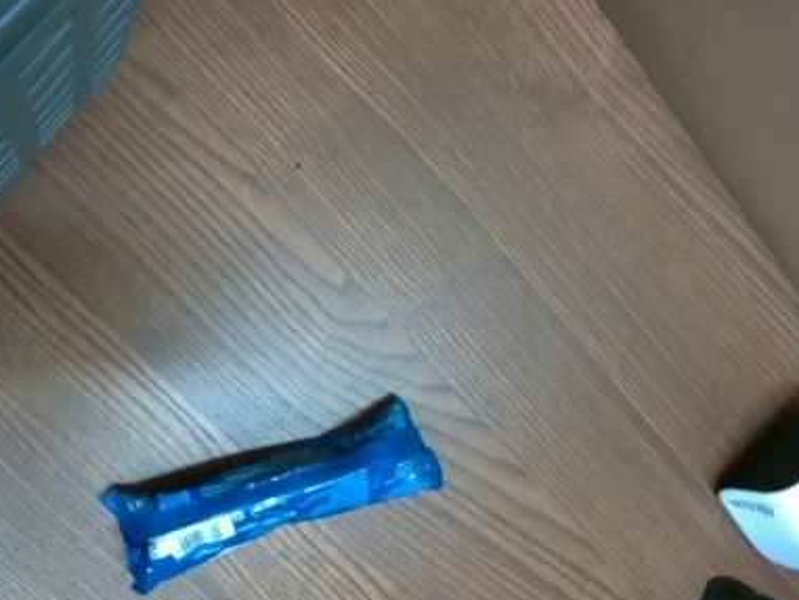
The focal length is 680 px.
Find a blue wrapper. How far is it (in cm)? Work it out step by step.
Location: (347, 468)
Opposite edges: (126, 541), (418, 436)
Span in the image = sqrt((418 - 126)^2 + (541 - 436)^2) = 310 px
Real span ≈ 18.0 cm
Depth = focal length * real span / span in the image = 680 * 18.0 / 310 = 39.5 cm
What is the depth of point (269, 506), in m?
0.386
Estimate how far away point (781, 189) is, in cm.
46.9
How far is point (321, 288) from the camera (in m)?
0.418
